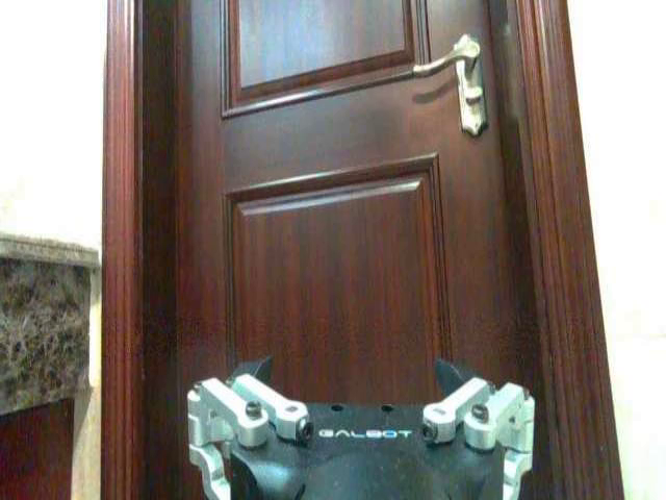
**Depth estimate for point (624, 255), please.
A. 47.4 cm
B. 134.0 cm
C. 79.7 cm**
A

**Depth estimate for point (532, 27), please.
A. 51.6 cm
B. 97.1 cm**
A

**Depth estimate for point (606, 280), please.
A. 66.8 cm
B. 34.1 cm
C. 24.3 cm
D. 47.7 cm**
D

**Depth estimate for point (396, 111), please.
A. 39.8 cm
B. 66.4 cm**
B

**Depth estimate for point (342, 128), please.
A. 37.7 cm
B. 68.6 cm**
B

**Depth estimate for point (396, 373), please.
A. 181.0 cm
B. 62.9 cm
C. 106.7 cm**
B

